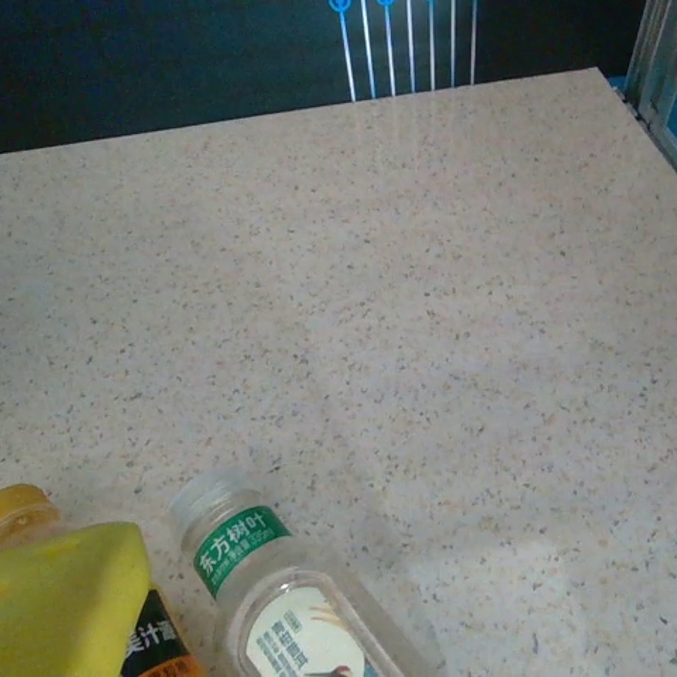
If this photo were rotated 180 degrees, which would then sit nearer the bottom edge, the juice bottle at x=299, y=617 or the yellow cap at x=7, y=504? Return JSON.

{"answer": "the yellow cap"}

Seen from the camera, in which direction would pushing the yellow cap at x=7, y=504 sideways first bring it nearer to the juice bottle at x=299, y=617: left or right? Return JSON.

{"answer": "right"}

Which image direction, right or left, takes a centred tool away from the yellow cap at x=7, y=504? Return JSON.

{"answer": "right"}

